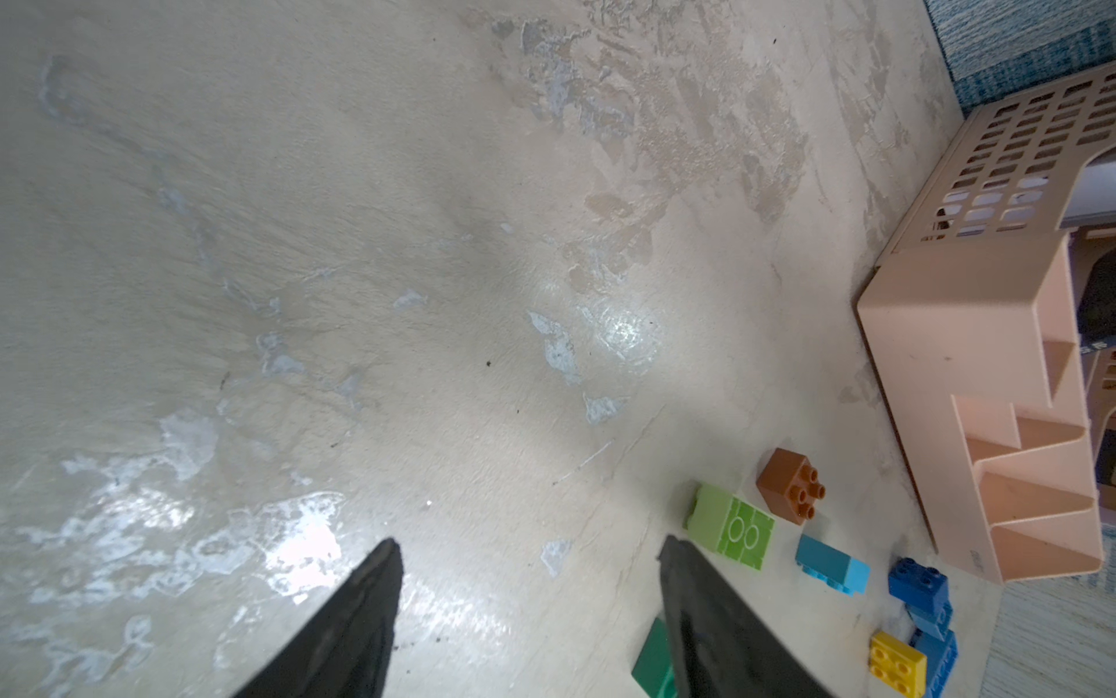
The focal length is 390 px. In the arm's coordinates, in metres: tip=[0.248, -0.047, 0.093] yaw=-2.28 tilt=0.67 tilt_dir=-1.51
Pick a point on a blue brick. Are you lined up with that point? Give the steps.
Blue brick: pixel (916, 585)
Where the gripper would land if lowered vertically: (451, 468)
Error right in the image ≈ 0.406 m
Error up in the image ≈ -0.156 m
Image right, in the arm's axes = (cos(yaw), sin(yaw)) = (cos(-2.28), sin(-2.28)) = (-0.651, -0.759)
Image up, in the arm's axes = (-sin(yaw), cos(yaw)) = (0.759, -0.651)
Move = error right · image right + error up · image up = 0.406 · (-0.651, -0.759) + (-0.156) · (0.759, -0.651) = (-0.383, -0.207) m
Goal = tip + move = (0.248, -0.047) + (-0.383, -0.207) = (-0.135, -0.254) m
Distance to move = √((-0.383)² + (-0.207)²) = 0.435 m
Lined up (within 0.02 m)? 0.435 ≥ 0.02, so no
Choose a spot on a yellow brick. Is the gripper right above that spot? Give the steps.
Yellow brick: pixel (897, 662)
Where the gripper would land if lowered vertically: (451, 468)
Error right in the image ≈ 0.376 m
Error up in the image ≈ -0.211 m
Image right, in the arm's axes = (cos(yaw), sin(yaw)) = (cos(-2.28), sin(-2.28)) = (-0.651, -0.759)
Image up, in the arm's axes = (-sin(yaw), cos(yaw)) = (0.759, -0.651)
Move = error right · image right + error up · image up = 0.376 · (-0.651, -0.759) + (-0.211) · (0.759, -0.651) = (-0.405, -0.148) m
Goal = tip + move = (0.248, -0.047) + (-0.405, -0.148) = (-0.157, -0.195) m
Distance to move = √((-0.405)² + (-0.148)²) = 0.431 m
Lined up (within 0.02 m)? 0.431 ≥ 0.02, so no
